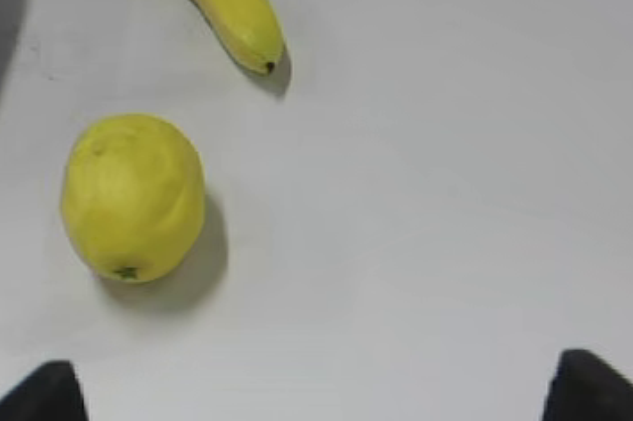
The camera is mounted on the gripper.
Q1. Once the photo is flipped top to bottom, which side of the frame holds the lemon, right or left?
A1. left

Q2. Which side edge of the image, right or left, would the lemon reach if pushed sideways along the longest route out?
A2. right

